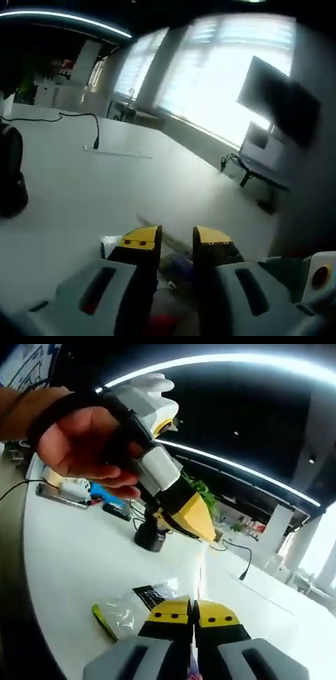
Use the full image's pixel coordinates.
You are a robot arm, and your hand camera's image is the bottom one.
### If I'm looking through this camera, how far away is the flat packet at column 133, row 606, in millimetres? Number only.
160

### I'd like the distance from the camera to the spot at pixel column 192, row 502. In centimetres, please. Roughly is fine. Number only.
13

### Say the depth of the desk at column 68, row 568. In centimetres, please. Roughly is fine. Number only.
19

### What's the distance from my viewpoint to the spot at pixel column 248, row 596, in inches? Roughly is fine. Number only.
15

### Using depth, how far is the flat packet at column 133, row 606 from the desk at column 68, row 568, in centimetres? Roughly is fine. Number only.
11

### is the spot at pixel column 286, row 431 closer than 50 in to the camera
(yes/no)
no

